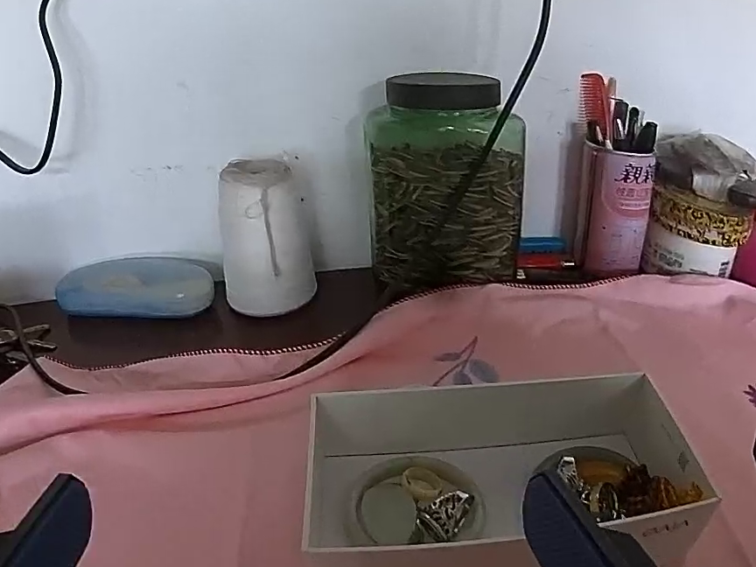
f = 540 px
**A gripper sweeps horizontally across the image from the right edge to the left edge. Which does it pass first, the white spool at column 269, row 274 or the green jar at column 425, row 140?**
The green jar

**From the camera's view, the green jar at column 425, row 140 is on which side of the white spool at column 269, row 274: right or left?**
Right

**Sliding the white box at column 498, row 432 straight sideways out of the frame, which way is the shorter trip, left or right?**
Right

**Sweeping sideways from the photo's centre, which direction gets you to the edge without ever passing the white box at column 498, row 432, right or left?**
Left

